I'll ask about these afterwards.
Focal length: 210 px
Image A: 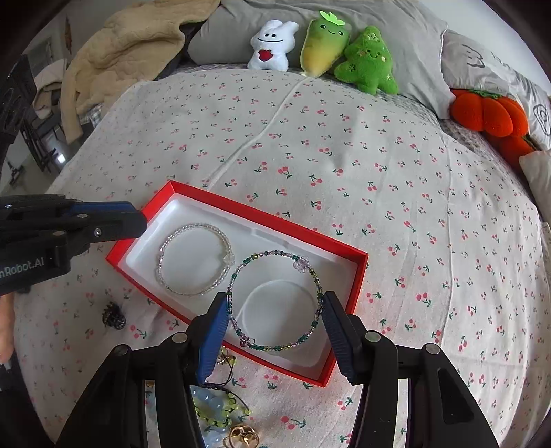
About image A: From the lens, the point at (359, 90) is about 39.6 cm away.
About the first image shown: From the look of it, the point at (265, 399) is 13.1 cm from the camera.
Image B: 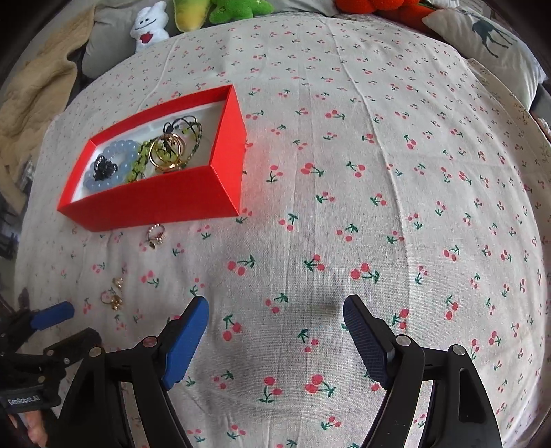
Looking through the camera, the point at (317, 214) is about 14.2 cm away.
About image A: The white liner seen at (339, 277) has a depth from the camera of 14.3 cm.
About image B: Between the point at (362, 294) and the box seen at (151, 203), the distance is 15.3 cm.
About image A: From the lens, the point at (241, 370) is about 14.3 cm away.
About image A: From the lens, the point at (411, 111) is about 36.6 cm away.
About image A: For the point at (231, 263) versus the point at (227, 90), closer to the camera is the point at (231, 263).
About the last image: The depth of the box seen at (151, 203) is 12.8 cm.
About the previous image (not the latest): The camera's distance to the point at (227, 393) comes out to 13.3 cm.
